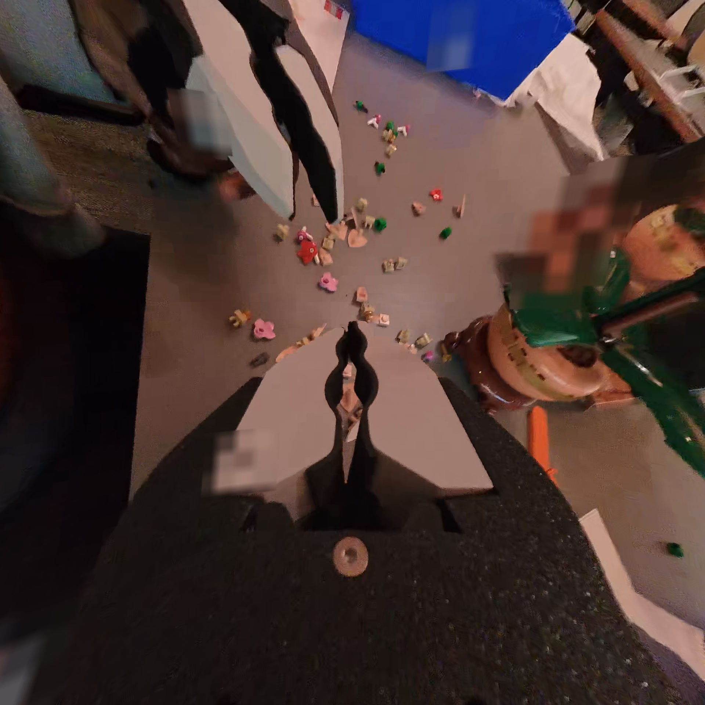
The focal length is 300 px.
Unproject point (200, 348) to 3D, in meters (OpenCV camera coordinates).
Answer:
(-0.089, -0.002, 0.174)

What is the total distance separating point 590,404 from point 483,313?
11.6 cm

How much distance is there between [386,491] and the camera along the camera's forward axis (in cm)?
7.1

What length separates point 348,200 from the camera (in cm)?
26.6

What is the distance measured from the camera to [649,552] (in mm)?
251

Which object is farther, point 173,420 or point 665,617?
point 665,617

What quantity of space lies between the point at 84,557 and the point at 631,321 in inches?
14.95

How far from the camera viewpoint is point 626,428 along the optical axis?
0.30 meters

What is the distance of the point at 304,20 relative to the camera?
0.34m

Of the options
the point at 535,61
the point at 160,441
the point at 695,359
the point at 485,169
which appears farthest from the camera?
the point at 535,61

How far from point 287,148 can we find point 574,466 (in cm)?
31.2

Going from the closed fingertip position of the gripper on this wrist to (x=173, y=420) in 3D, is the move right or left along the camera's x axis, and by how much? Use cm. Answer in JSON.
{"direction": "left", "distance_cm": 9.3}

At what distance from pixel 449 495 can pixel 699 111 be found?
2.39 metres

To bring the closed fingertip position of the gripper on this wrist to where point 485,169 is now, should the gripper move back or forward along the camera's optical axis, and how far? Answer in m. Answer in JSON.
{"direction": "forward", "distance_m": 0.239}

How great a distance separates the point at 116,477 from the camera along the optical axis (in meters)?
0.23

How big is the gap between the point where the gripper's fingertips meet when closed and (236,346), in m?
0.08

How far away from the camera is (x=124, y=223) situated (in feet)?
2.90

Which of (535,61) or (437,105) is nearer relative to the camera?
(437,105)

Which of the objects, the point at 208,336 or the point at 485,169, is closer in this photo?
the point at 208,336

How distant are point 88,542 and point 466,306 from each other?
350 millimetres

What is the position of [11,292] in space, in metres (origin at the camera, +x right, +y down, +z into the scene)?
(-0.224, -0.039, 0.194)

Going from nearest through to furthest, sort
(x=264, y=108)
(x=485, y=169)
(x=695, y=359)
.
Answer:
(x=264, y=108)
(x=695, y=359)
(x=485, y=169)

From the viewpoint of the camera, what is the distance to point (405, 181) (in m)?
0.31

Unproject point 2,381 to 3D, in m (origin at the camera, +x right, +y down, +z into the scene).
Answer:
(-0.211, 0.018, 0.178)

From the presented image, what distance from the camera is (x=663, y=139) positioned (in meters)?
1.35

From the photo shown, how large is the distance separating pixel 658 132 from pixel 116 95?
7.037ft

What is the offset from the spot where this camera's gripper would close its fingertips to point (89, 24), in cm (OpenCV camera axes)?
(-13.2, -15.6, 0.6)
